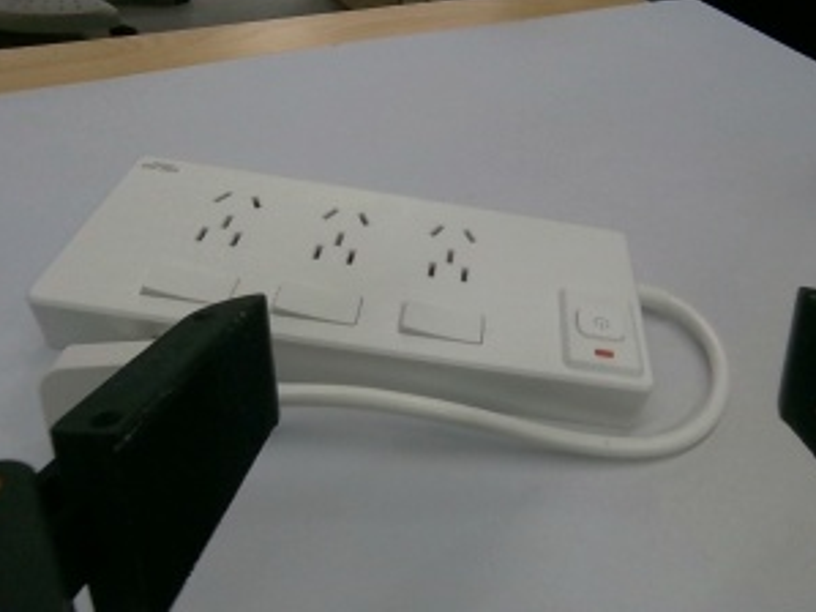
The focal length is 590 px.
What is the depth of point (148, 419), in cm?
6.5
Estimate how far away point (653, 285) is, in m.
0.28
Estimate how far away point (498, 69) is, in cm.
41.2
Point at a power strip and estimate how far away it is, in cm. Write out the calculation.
Pixel: (465, 304)
Edges: (69, 246), (643, 335)
Span in the image = sqrt((643 - 69)^2 + (335 - 246)^2) = 581 px
Real span: about 20.9 cm
Depth = focal length * real span / span in the image = 590 * 20.9 / 581 = 21.2 cm
